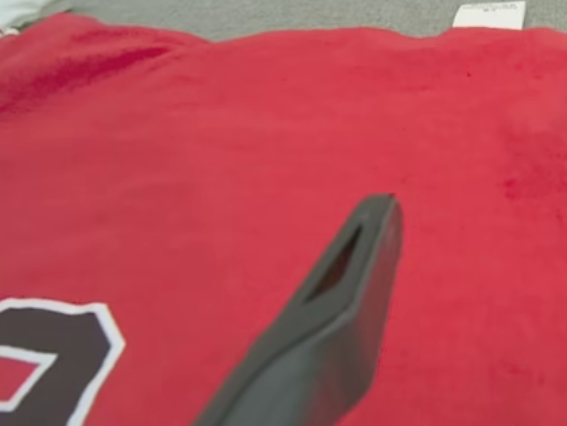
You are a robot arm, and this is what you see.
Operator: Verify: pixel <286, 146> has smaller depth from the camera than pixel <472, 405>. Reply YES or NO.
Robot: NO
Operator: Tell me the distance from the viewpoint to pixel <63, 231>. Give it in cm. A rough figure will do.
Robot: 22
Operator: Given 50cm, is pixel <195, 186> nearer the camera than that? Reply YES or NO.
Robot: YES
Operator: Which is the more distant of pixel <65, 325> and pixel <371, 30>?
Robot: pixel <371, 30>
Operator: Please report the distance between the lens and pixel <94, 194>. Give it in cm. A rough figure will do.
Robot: 23
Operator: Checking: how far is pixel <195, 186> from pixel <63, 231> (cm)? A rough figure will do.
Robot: 4
